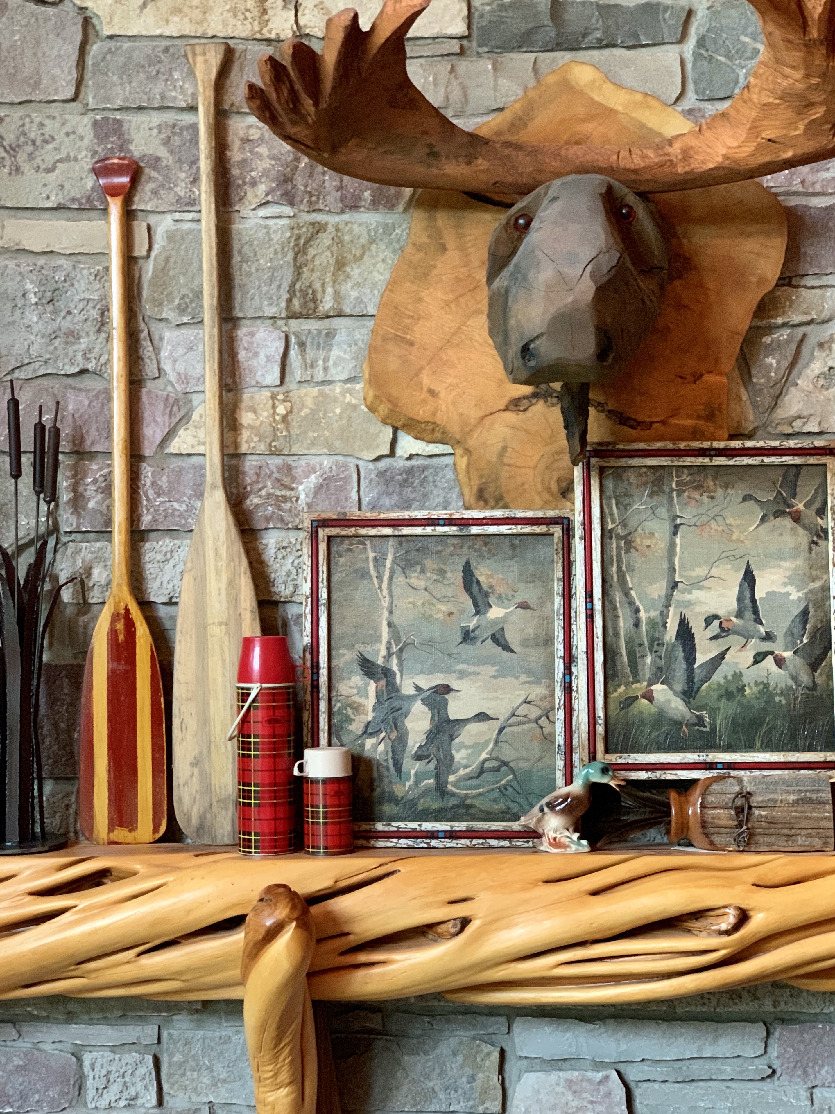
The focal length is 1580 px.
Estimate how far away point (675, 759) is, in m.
2.601
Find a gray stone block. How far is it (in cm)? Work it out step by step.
Location: (184, 492)
Edge pixels: (59, 501), (356, 488)
Size in pixels = √((356 − 59)² + (501 − 488)²) = 297 px
True size ≈ 52.2 cm
Distance from the camera = focal length × true size / size in pixels = 1580 × 52.2 / 297 = 277.7 cm
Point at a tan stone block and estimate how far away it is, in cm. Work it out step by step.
Location: (293, 425)
Edge pixels: (177, 434), (387, 427)
Size in pixels = √((387 − 177)² + (434 − 427)²) = 210 px
True size ≈ 37.0 cm
Distance from the camera = focal length × true size / size in pixels = 1580 × 37.0 / 210 = 278.4 cm
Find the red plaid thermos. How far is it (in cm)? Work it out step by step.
Location: (265, 747)
Edge pixels: (265, 635), (265, 853)
Size in pixels = 853 − 635 = 218 px
True size ≈ 35.7 cm
Distance from the camera = focal length × true size / size in pixels = 1580 × 35.7 / 218 = 258.7 cm
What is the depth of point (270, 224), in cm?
279.9
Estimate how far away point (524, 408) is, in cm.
272.4
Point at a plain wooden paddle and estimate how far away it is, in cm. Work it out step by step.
Location: (212, 560)
Edge pixels: (212, 42), (212, 839)
Size in pixels = 839 − 42 = 797 px
True size ≈ 136.9 cm
Distance from the camera = focal length × true size / size in pixels = 1580 × 136.9 / 797 = 271.4 cm
